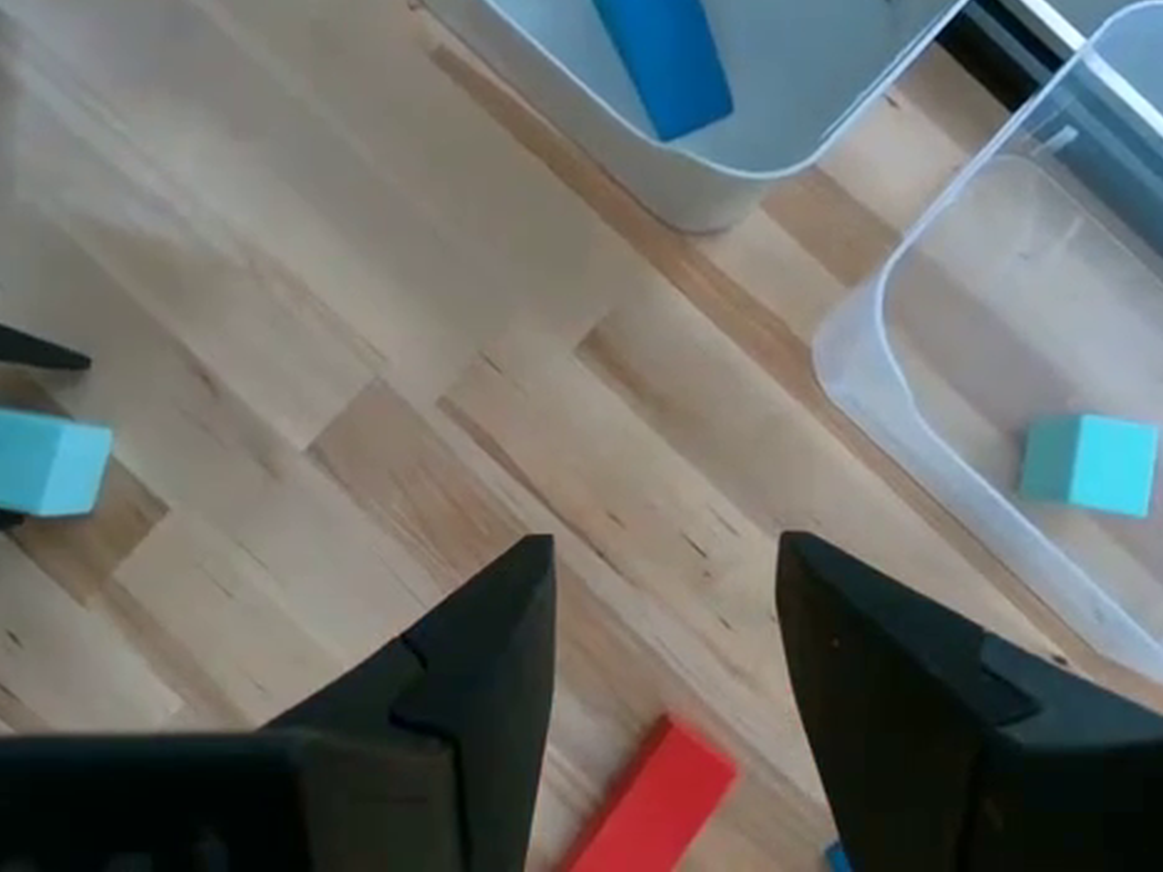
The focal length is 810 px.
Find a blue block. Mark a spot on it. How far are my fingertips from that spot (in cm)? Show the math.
Where the fingertips would meet: at (679, 564), depth ≈ 10.9 cm
Blue block: at (664, 50), depth ≈ 28.8 cm
Forward = object depth − fingertip depth = 28.8 − 10.9 = 17.9 cm
Right of the fingertips ≈ 1.2 cm
Down from the fingertips ≈ -15.4 cm
Total distance = √(forward² + right² + down²) = √(17.9² + 1.2² + (-15.4)²) = 23.6 cm
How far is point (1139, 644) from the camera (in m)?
0.28
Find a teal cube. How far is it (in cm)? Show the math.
Position in the image: (1092, 463)
Opposite edges: (1080, 507), (1096, 416)
Size in pixels = √((1096 − 1080)² + (507 − 416)²) = 92 px
Physical size ≈ 3.1 cm
Depth = focal length × physical size / size in pixels = 810 × 3.1 / 92 = 27.3 cm
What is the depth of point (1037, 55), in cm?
29.5
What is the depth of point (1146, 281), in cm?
31.1
